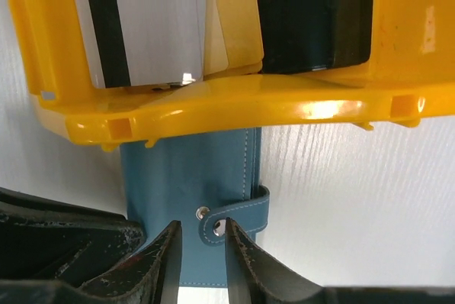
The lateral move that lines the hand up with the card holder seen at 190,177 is 0.8 centimetres left.
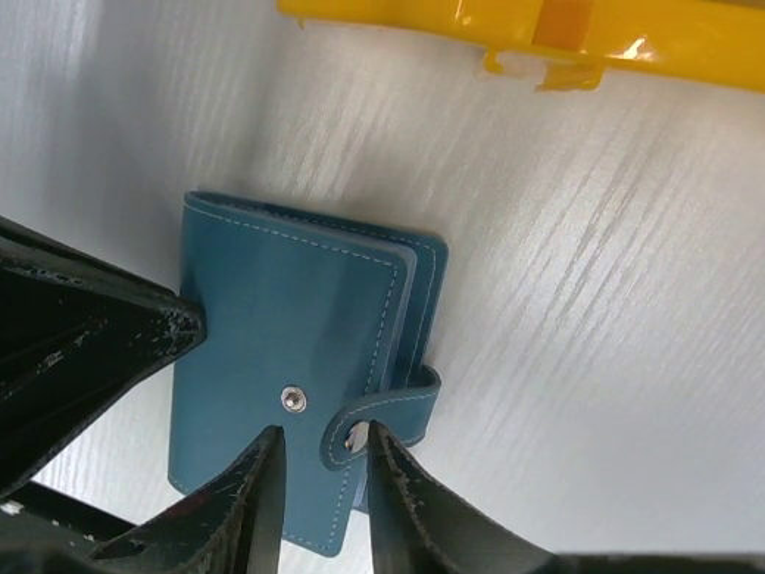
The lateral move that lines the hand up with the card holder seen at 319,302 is 0.2 centimetres left.
